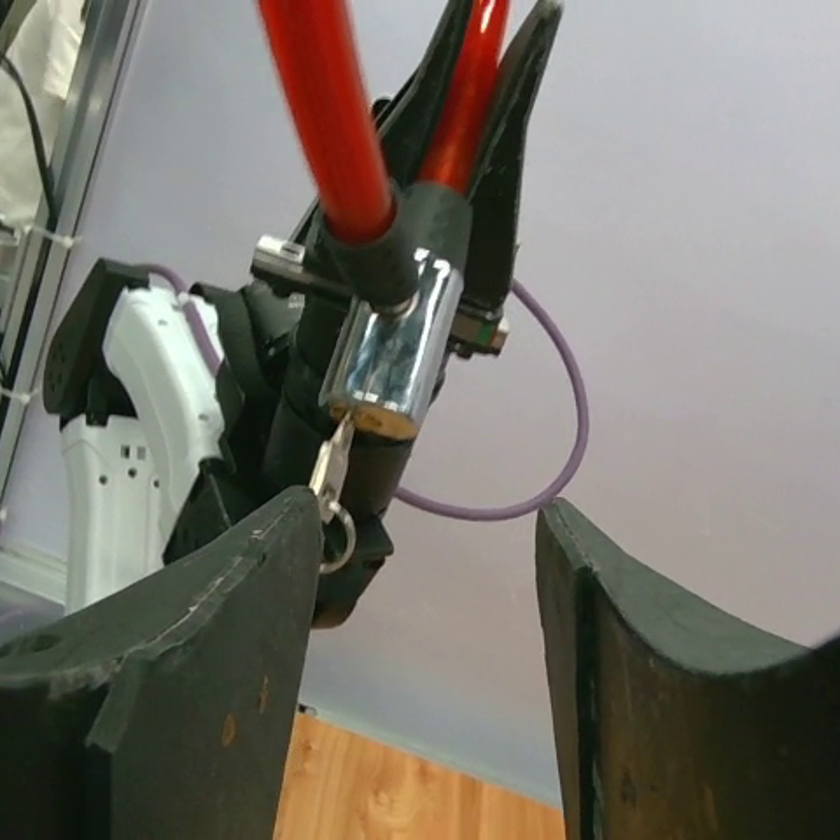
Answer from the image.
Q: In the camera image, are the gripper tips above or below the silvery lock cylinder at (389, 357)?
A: below
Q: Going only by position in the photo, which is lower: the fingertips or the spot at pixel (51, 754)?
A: the spot at pixel (51, 754)
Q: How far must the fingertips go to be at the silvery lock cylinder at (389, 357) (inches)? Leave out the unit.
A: 1.4
